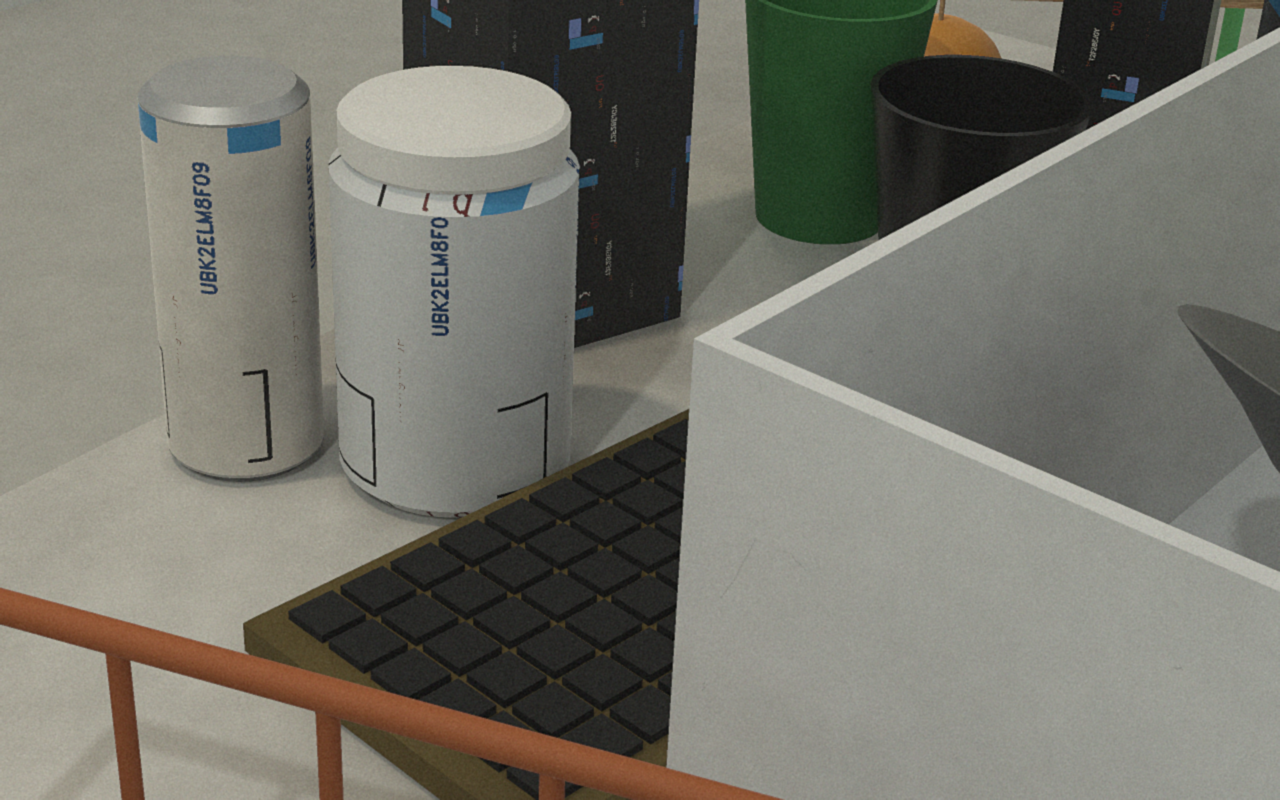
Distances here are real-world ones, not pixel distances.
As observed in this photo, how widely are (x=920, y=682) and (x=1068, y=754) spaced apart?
0.034 metres

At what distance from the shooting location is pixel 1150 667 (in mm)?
370

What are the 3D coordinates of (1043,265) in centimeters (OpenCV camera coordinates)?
(10.5, -3.5, 52.2)

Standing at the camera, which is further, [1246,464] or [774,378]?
[1246,464]

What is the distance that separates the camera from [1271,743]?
0.358m

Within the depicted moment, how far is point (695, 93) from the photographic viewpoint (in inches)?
105.19

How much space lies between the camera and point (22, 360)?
1971mm

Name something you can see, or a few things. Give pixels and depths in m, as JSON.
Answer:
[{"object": "jar", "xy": [453, 285], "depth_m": 0.613}]

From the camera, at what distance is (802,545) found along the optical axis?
16.43 inches

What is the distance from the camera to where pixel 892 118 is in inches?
29.93

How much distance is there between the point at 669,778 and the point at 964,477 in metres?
0.085

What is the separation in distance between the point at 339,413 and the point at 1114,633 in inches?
13.83

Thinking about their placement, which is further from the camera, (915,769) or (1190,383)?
(1190,383)

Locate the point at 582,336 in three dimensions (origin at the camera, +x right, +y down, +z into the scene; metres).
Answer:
(-0.022, -0.024, 0.766)

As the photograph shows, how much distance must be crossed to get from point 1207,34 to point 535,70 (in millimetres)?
297

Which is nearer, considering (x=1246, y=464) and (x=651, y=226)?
(x=1246, y=464)

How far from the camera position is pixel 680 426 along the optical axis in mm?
686

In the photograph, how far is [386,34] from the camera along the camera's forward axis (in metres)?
2.818
